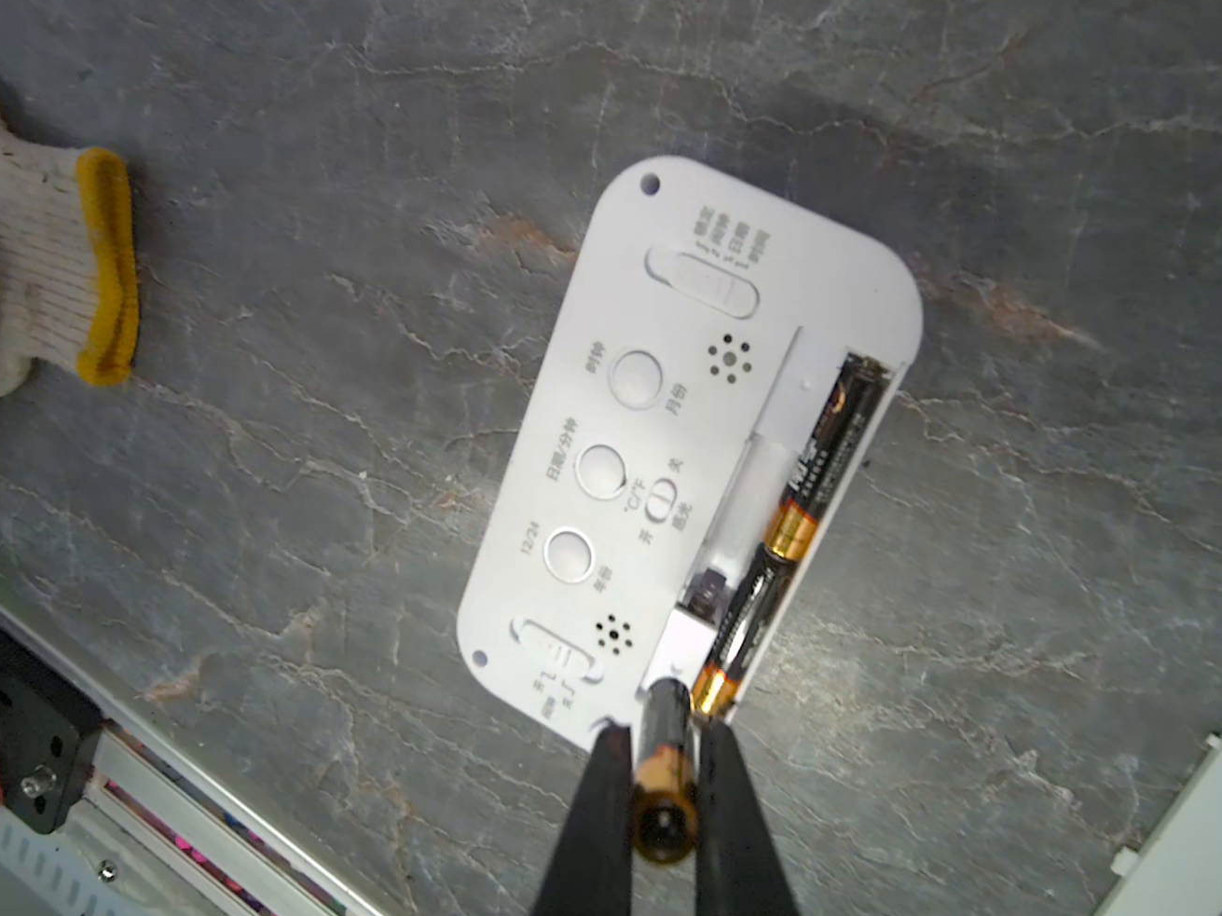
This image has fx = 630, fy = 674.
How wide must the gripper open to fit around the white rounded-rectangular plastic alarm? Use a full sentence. Width-wise, the white rounded-rectangular plastic alarm comes in at 7.3 cm.
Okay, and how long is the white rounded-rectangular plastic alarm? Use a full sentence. The longest visible dimension of the white rounded-rectangular plastic alarm is 13.3 cm.
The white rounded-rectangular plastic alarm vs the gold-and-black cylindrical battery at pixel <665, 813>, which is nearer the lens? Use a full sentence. Of the white rounded-rectangular plastic alarm and the gold-and-black cylindrical battery at pixel <665, 813>, the camera is closer to the gold-and-black cylindrical battery.
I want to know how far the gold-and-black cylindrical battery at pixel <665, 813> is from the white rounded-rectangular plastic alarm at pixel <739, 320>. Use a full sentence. Measured in 3D, the distance from the gold-and-black cylindrical battery at pixel <665, 813> to the white rounded-rectangular plastic alarm at pixel <739, 320> is 8.7 cm.
